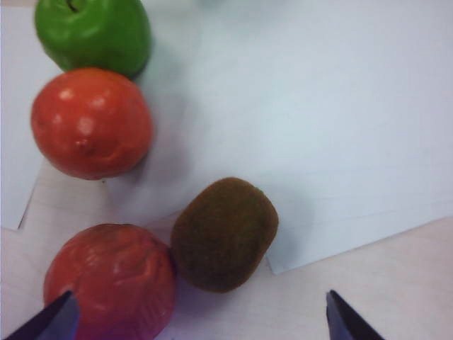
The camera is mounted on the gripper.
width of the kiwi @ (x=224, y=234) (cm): 6.9
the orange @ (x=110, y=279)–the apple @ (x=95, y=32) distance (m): 0.159
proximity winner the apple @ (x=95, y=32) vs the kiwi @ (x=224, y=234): kiwi
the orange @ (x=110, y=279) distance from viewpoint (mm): 170
